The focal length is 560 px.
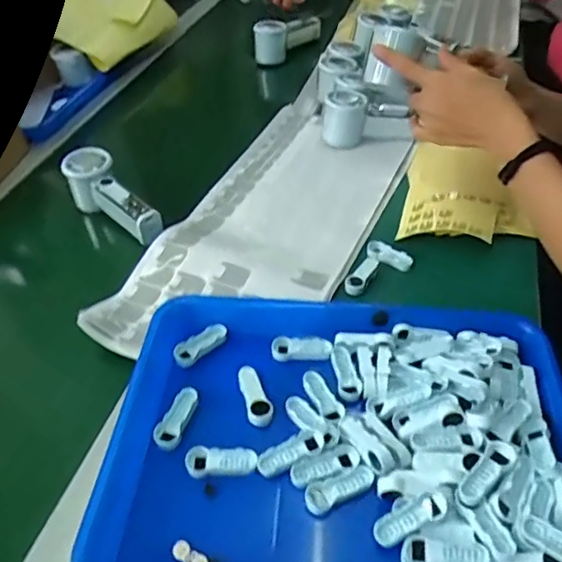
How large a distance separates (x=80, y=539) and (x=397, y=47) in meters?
0.513

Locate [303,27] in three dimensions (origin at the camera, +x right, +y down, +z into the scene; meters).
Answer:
(0.037, -0.424, 0.944)

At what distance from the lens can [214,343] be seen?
19.05 inches

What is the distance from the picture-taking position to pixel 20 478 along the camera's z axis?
0.676 metres

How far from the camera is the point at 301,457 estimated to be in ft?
1.324

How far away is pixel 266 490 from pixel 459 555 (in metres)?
0.132

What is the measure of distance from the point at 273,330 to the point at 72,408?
1.493ft

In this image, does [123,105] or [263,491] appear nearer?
[263,491]

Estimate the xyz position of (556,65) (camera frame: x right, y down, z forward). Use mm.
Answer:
(467, -365, 953)

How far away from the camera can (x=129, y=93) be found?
106.0 centimetres

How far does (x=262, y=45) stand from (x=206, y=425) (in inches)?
27.62

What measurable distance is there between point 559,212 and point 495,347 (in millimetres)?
126

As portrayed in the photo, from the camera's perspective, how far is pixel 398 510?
14.65 inches

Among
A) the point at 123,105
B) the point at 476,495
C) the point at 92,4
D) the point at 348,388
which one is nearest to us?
the point at 476,495

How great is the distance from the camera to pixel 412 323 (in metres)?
0.486

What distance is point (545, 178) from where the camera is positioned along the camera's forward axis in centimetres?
48.3

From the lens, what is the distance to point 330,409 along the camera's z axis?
439mm

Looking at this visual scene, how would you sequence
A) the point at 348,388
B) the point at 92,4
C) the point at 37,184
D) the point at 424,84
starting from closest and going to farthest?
1. the point at 348,388
2. the point at 424,84
3. the point at 37,184
4. the point at 92,4

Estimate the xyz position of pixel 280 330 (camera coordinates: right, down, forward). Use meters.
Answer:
(0.000, 0.043, 0.490)

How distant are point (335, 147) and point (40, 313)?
48.0 cm

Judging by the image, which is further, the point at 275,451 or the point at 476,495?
the point at 275,451

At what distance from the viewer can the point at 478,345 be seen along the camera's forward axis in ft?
1.520

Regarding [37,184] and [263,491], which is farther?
[37,184]
